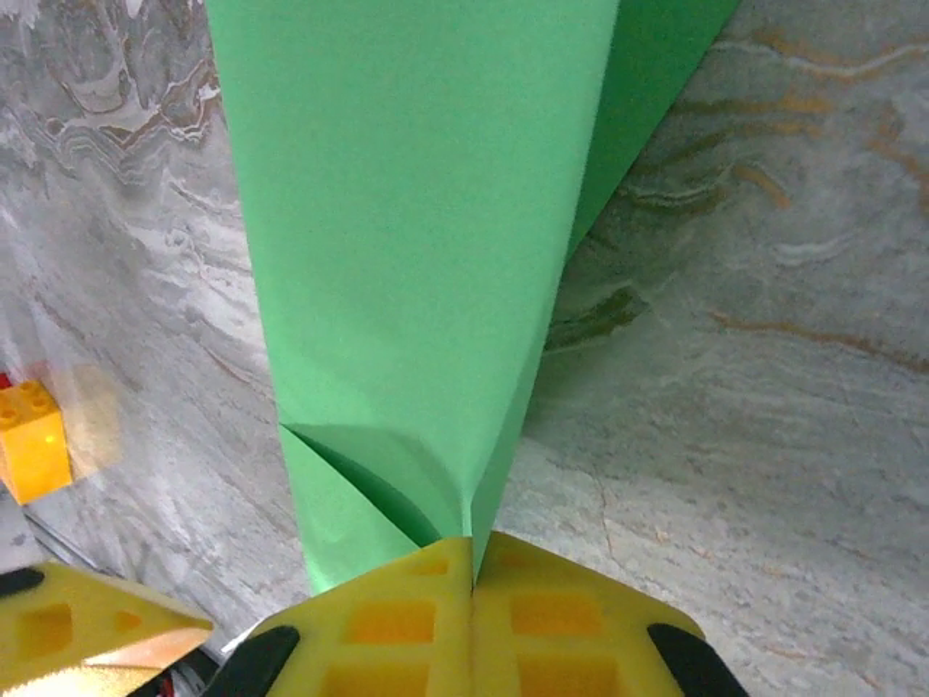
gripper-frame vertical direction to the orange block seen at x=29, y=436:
down
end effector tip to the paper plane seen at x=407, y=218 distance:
0.061 meters
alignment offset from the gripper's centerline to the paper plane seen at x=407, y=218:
left: 0.012 meters; up: 0.049 meters
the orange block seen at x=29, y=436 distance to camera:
0.344 meters
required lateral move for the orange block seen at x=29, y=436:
left
